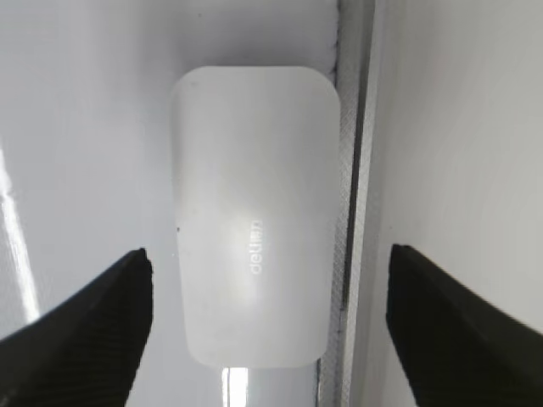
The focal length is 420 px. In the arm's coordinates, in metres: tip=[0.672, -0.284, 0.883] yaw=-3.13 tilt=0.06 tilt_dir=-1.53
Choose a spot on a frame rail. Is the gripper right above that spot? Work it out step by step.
Frame rail: at (352, 213)
Spot straight below the gripper: (267, 208)
Error right in the picture ~ 0.041 m
Error up in the picture ~ -0.014 m
Picture right, in the arm's axes = (cos(yaw), sin(yaw)) = (cos(-3.13), sin(-3.13)) = (-1.000, -0.012)
Picture up, in the arm's axes = (-sin(yaw), cos(yaw)) = (0.012, -1.000)
Move = error right * picture right + error up * picture up = 0.041 * (-1.000, -0.012) + (-0.014) * (0.012, -1.000) = (-0.041, 0.014) m
Goal = tip + move = (0.672, -0.284) + (-0.041, 0.014) = (0.631, -0.270) m
Distance to move = sqrt((-0.041)**2 + 0.014**2) = 0.043 m
Lined up (within 0.02 m)? 0.043 >= 0.02, so no
